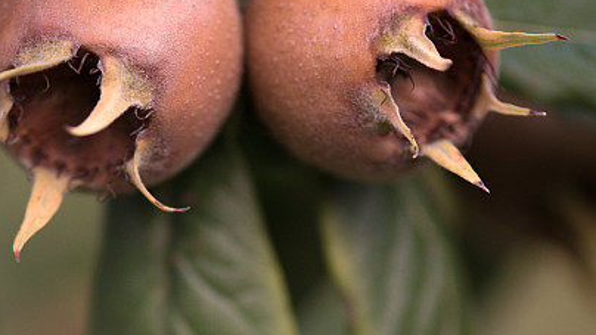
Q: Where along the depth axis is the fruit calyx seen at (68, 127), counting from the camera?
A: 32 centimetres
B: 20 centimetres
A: B: 20 centimetres
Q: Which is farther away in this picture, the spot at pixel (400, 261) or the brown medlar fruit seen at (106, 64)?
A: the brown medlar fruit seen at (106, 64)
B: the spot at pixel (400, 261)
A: B: the spot at pixel (400, 261)
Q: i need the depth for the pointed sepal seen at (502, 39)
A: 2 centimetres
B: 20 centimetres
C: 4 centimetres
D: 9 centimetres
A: B: 20 centimetres
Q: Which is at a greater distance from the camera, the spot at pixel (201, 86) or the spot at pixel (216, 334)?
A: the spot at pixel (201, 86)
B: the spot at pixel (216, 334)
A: B: the spot at pixel (216, 334)
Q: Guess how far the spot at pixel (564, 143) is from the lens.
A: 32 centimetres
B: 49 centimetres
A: A: 32 centimetres
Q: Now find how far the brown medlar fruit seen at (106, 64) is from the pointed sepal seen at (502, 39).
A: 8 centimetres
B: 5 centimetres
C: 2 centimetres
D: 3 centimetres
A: B: 5 centimetres
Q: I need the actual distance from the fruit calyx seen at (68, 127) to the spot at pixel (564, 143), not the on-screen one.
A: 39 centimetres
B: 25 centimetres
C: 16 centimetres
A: C: 16 centimetres
